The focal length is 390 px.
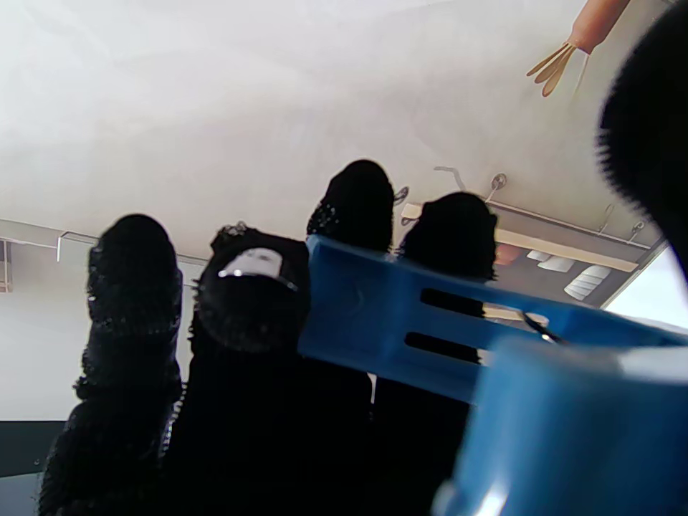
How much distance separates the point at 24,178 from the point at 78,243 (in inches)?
4.94

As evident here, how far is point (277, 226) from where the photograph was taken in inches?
27.39

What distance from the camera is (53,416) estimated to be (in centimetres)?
83.3

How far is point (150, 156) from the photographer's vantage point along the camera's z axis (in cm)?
56.8

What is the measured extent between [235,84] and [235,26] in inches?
2.86

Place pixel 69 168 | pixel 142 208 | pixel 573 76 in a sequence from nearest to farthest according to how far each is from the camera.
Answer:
pixel 69 168 < pixel 142 208 < pixel 573 76

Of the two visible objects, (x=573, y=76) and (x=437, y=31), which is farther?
(x=573, y=76)

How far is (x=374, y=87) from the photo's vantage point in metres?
0.601

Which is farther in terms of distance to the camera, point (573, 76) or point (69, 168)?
point (573, 76)

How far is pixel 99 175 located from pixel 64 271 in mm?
199

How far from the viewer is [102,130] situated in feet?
1.736

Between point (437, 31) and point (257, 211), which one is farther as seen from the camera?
point (257, 211)

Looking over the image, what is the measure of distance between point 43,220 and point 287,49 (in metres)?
0.460

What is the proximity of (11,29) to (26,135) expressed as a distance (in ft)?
0.438

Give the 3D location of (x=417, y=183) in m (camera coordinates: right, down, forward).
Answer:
(0.130, -0.135, 0.724)

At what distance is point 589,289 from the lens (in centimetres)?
104.4

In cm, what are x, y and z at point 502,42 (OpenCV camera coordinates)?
(23.8, -32.6, 61.5)

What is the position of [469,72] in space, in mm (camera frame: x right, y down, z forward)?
(193, -289, 628)

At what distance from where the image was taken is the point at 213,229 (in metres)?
0.666

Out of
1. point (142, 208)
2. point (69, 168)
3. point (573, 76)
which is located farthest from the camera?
point (573, 76)

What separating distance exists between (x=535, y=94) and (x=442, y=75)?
181 millimetres

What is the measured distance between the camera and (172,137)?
0.561 meters

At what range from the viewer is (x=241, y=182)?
629 mm
